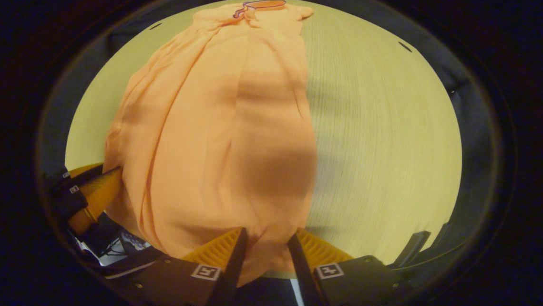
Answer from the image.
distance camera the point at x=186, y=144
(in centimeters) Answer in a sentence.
Measured from the camera, the point at x=186, y=144 is 12.1 cm away.
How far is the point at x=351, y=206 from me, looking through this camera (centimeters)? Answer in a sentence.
The depth of the point at x=351, y=206 is 12.2 cm.
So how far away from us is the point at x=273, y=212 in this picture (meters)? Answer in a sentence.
The distance between the lens and the point at x=273, y=212 is 0.117 m.
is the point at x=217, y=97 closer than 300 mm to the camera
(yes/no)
Yes
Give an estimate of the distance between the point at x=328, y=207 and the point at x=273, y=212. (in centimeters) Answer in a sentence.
As the crow flies, the point at x=328, y=207 to the point at x=273, y=212 is 4.9 cm.
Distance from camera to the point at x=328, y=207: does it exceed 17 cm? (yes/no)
No
